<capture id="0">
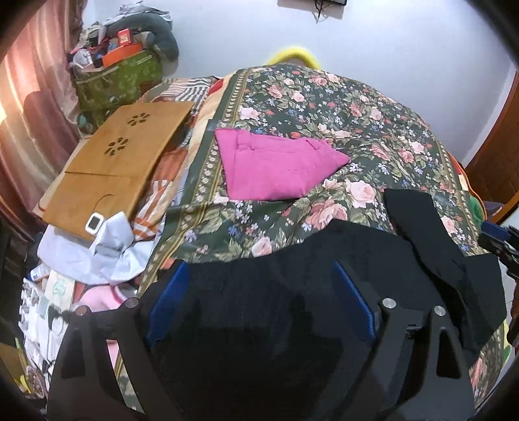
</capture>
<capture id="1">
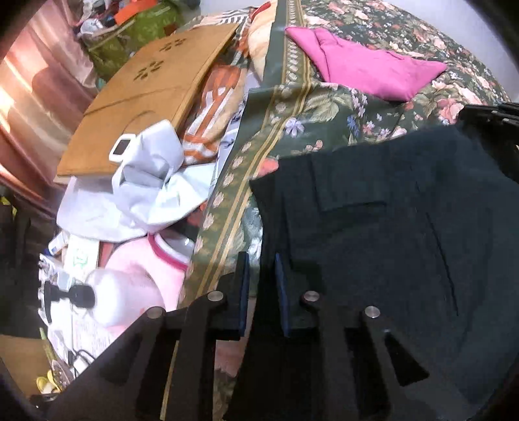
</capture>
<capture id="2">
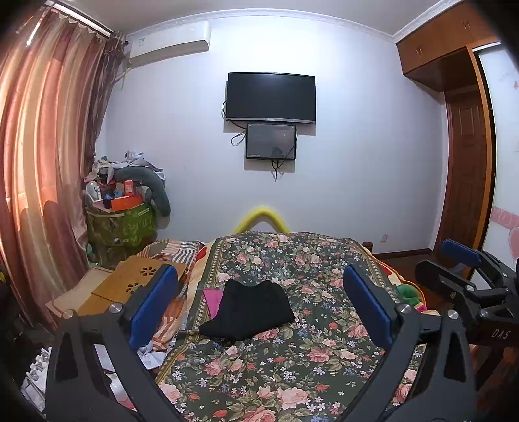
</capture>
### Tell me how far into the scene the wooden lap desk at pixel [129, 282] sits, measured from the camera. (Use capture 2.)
~0.657 meters

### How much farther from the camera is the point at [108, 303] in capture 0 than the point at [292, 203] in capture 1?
0.141 meters

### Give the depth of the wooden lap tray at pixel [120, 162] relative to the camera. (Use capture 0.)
~0.396 meters

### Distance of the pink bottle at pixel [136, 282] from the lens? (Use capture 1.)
~0.192 meters

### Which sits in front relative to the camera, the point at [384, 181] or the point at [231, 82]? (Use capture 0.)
The point at [384, 181]

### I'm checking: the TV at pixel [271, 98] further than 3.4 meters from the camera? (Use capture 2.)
No

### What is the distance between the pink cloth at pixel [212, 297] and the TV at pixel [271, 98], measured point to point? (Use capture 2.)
~1.457 meters

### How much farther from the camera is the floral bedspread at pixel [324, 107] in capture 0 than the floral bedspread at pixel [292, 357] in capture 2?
0.178 meters

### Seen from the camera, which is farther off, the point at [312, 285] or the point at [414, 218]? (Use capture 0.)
The point at [414, 218]

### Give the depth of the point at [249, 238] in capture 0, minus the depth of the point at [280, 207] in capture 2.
-1.399 meters

